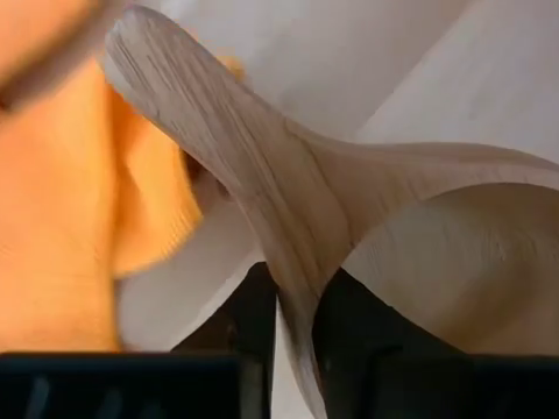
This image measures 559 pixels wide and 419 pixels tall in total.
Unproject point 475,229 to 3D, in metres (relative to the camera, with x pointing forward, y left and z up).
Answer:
(0.110, -0.056, -0.006)

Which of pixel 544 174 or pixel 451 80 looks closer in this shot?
pixel 544 174

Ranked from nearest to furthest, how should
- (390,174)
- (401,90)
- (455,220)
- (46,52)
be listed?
(390,174) < (455,220) < (46,52) < (401,90)

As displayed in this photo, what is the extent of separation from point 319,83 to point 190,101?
3.69 inches

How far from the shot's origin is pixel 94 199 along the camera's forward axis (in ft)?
0.442

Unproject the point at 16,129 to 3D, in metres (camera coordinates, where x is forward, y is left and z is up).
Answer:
(0.126, 0.092, 0.028)

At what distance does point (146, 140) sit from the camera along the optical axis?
0.440ft

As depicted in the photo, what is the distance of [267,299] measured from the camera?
3.10 inches

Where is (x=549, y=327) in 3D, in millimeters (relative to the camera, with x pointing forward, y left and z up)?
(118, -82, -36)

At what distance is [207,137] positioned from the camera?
0.081 meters

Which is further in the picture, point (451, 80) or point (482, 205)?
point (451, 80)

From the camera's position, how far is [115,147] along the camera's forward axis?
134 mm

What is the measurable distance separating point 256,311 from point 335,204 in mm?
30

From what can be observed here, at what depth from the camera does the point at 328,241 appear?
88mm

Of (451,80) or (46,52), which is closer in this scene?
(46,52)

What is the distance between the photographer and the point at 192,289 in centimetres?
16.9

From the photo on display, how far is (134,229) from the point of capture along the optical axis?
5.54 inches

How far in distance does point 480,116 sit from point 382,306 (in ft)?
0.419

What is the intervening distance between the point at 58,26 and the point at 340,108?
4.43 inches

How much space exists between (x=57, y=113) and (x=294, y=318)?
10.8 centimetres

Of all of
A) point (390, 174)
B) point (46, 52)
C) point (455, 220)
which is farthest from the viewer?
point (46, 52)

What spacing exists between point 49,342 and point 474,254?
160 mm

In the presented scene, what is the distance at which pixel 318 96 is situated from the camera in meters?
0.161
